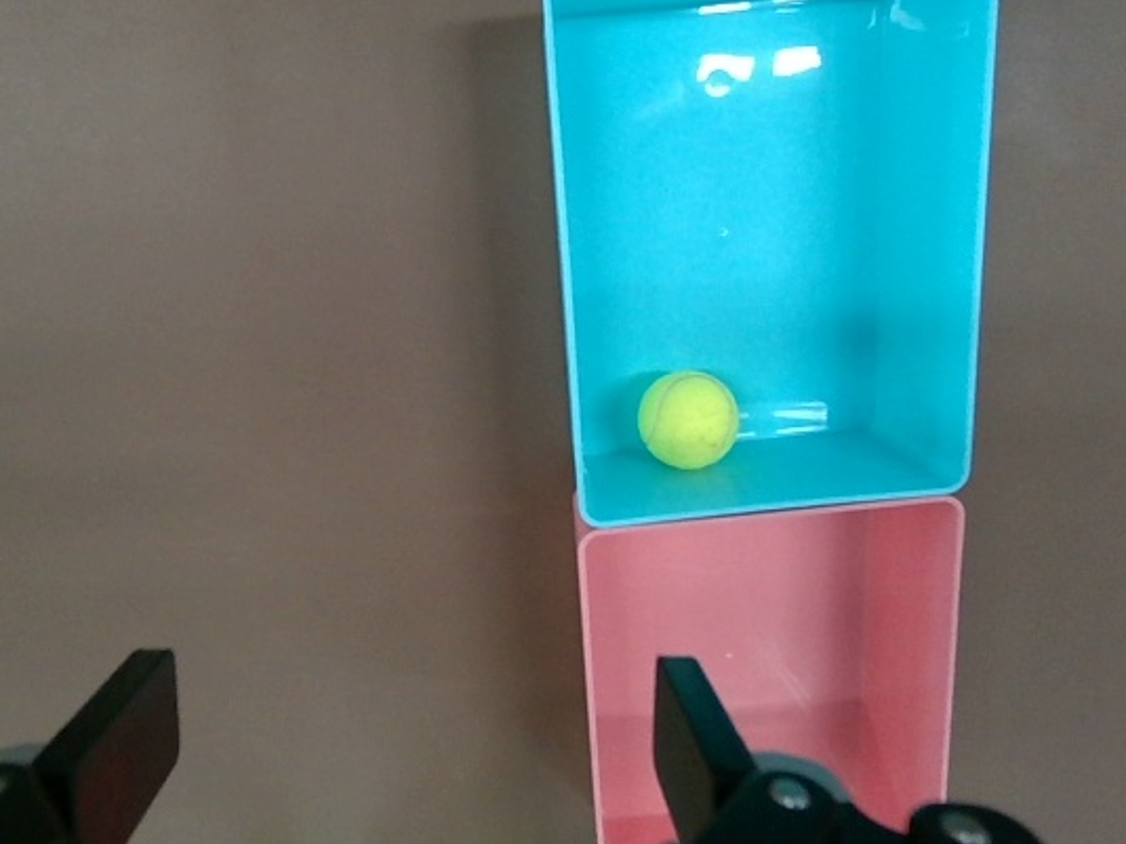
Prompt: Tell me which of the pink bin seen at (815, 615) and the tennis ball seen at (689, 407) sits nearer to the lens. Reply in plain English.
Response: Between the pink bin seen at (815, 615) and the tennis ball seen at (689, 407), the one more in the foreground is the tennis ball.

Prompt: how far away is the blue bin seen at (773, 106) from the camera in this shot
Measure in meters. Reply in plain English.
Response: The camera is separated from the blue bin seen at (773, 106) by 0.540 m.

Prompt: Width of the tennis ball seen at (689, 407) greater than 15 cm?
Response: No

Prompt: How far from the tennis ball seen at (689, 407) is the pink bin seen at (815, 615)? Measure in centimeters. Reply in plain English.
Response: Taking depth into account, the pink bin seen at (815, 615) and the tennis ball seen at (689, 407) are 22.5 cm apart.

